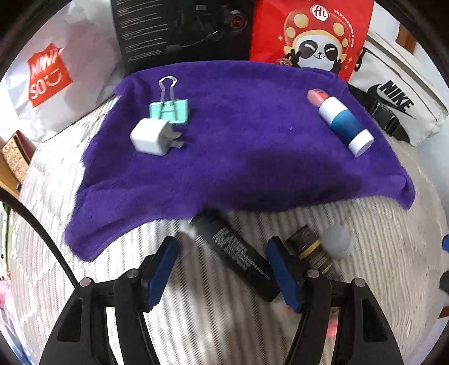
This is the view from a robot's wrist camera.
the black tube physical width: 2 cm.
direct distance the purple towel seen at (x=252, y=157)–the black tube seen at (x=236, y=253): 9 cm.
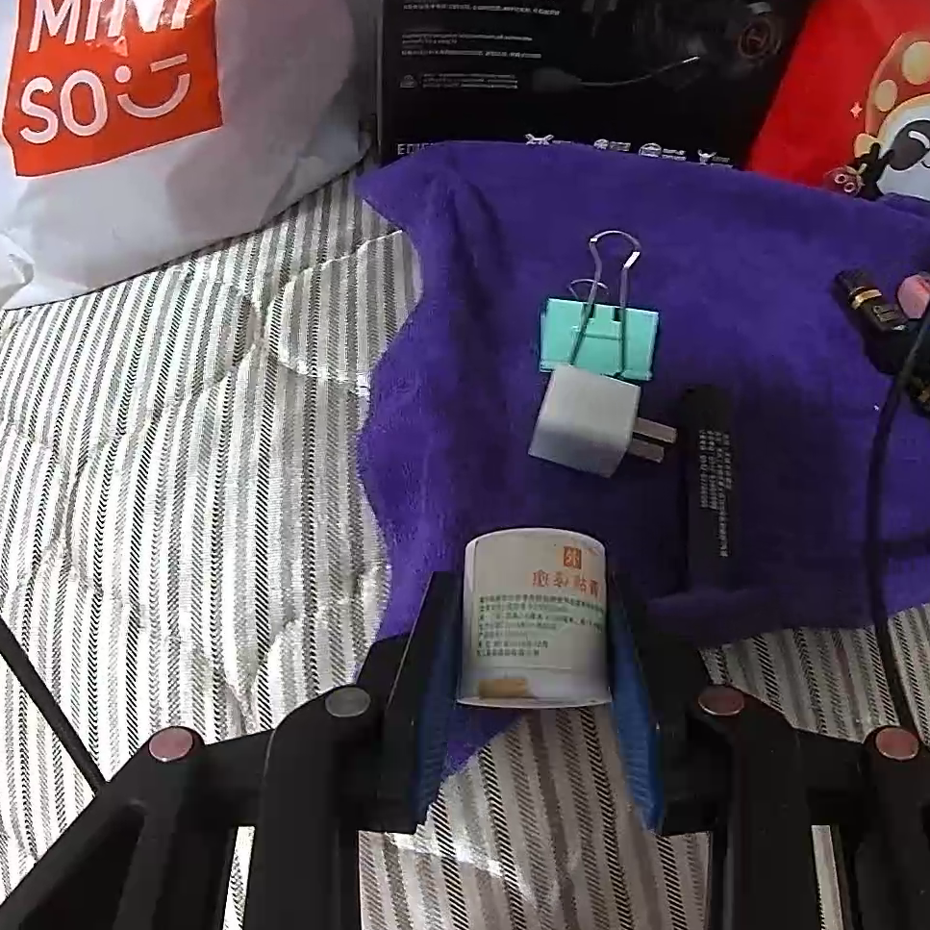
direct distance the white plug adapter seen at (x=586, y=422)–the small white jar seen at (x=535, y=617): 9 cm.
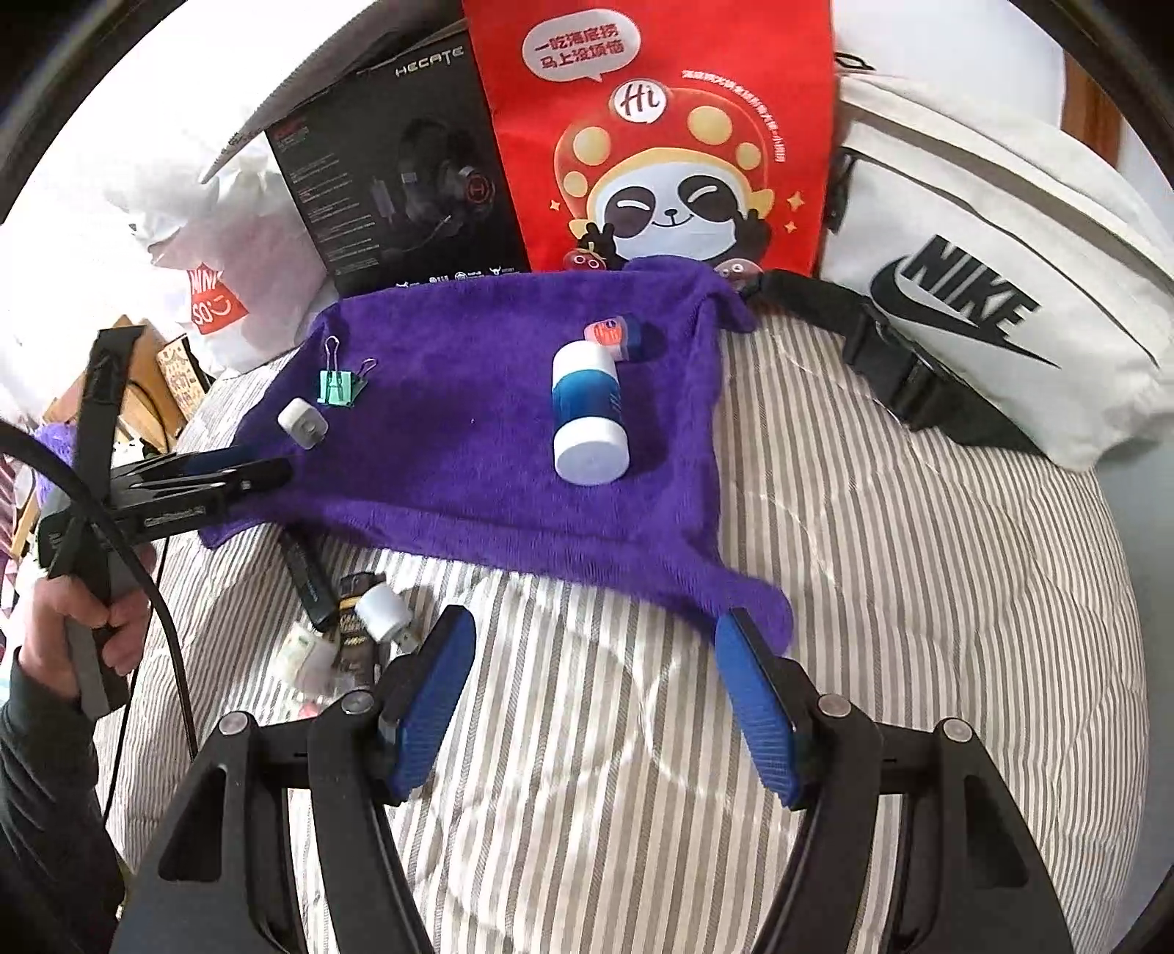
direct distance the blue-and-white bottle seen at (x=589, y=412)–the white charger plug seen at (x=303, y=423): 21 cm.
